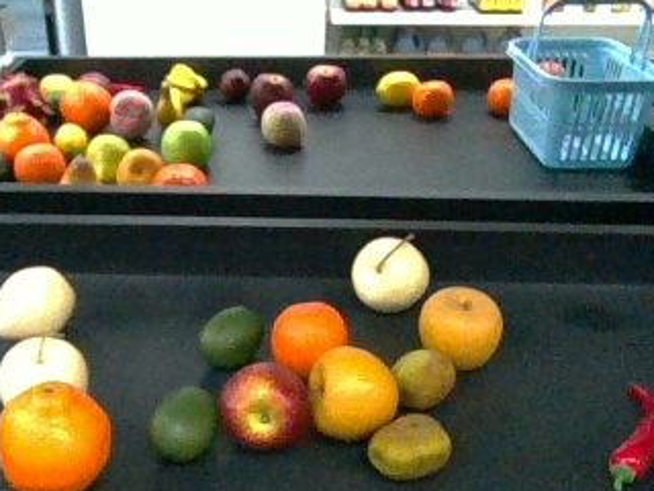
The camera is separated from point x=323, y=408 by 72.8 centimeters.
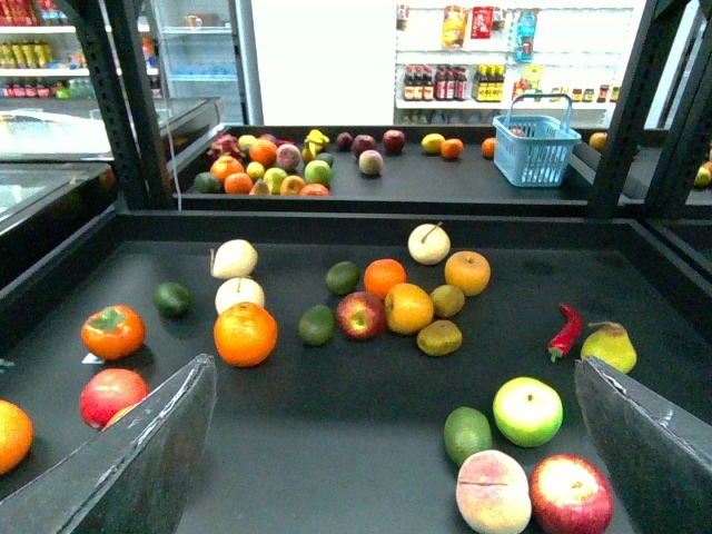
The camera is separated from point x=91, y=60 by 89.2 centimeters.
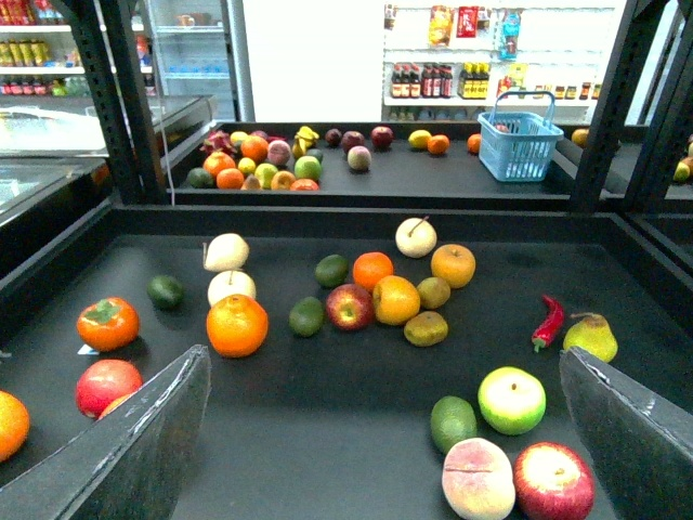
The camera is separated from point x=583, y=196 by 102.9 centimeters.
